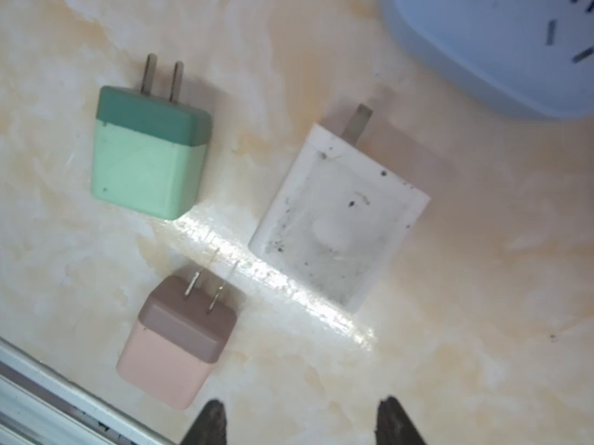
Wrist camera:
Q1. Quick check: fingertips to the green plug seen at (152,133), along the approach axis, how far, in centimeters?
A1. 8.4 cm

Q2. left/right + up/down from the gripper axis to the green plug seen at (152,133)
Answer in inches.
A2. left: 2.3 in, then up: 1.9 in

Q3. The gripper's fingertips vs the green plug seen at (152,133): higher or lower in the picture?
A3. lower

